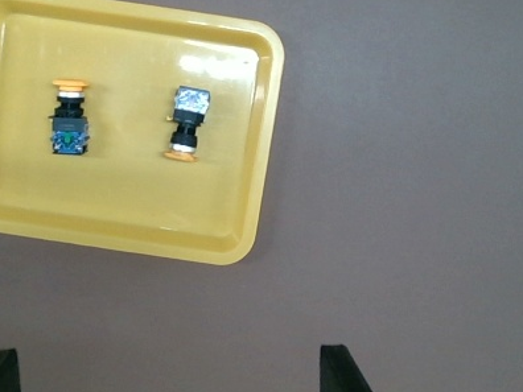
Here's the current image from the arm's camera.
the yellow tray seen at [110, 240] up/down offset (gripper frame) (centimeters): 6.4 down
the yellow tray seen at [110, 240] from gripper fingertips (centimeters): 40.9
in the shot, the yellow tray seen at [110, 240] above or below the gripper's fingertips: above
